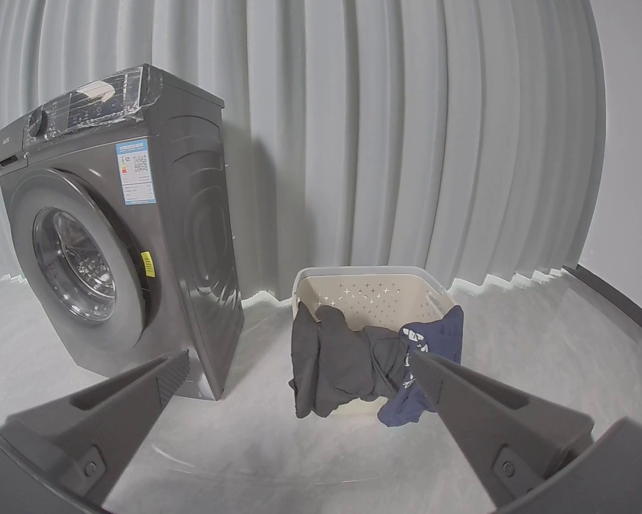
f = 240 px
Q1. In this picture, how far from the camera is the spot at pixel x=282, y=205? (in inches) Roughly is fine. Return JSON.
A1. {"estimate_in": 35}

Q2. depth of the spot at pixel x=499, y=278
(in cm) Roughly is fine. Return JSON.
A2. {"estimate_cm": 121}

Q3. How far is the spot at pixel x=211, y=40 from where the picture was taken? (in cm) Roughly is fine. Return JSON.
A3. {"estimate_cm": 57}

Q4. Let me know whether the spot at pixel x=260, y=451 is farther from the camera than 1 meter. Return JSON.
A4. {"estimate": false}

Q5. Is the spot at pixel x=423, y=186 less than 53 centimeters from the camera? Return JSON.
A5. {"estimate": false}

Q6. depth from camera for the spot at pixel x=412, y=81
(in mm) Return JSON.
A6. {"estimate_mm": 762}

